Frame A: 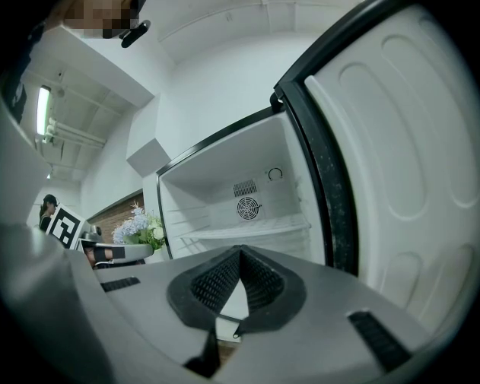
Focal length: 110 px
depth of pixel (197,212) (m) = 0.410
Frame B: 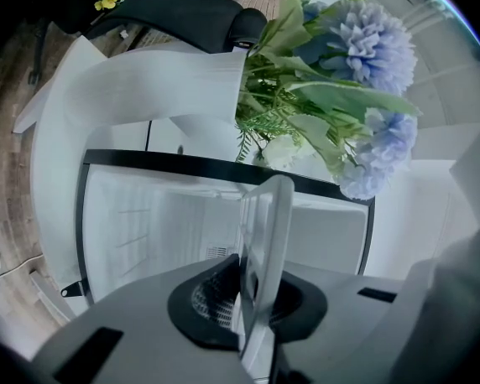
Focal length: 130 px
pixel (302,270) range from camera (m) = 0.072
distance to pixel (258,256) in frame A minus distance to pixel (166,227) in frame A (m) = -0.210
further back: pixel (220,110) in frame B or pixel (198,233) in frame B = pixel (198,233) in frame B
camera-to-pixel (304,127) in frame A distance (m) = 0.101
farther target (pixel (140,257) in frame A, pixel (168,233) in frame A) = pixel (168,233) in frame A
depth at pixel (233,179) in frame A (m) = 0.428
